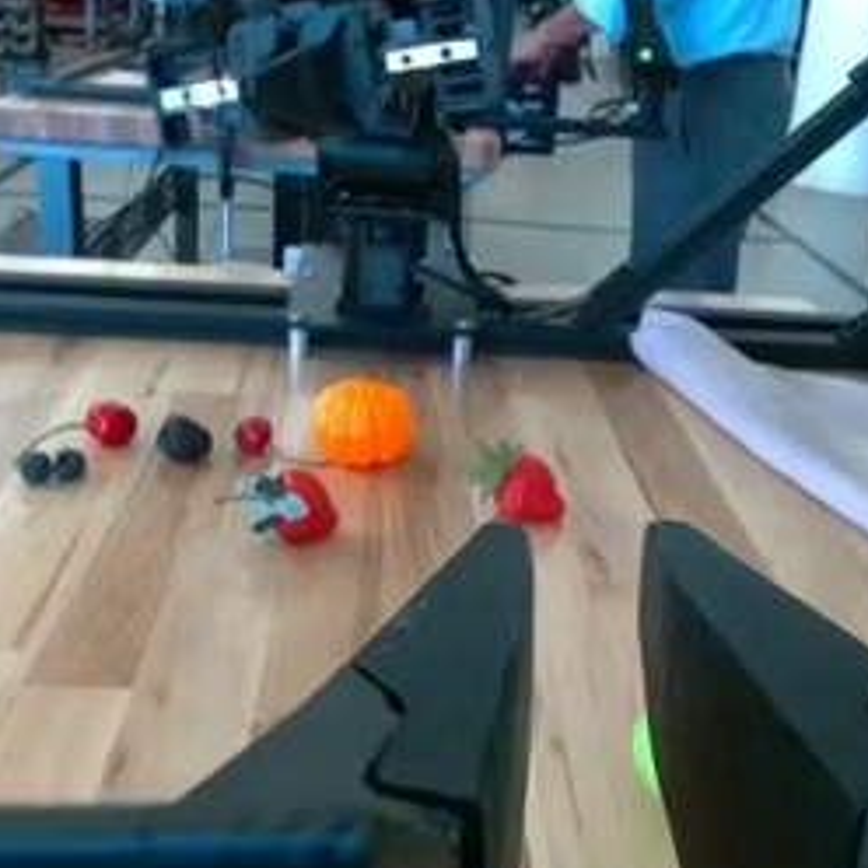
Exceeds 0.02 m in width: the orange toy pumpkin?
Yes.
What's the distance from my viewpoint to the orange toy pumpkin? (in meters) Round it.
0.57
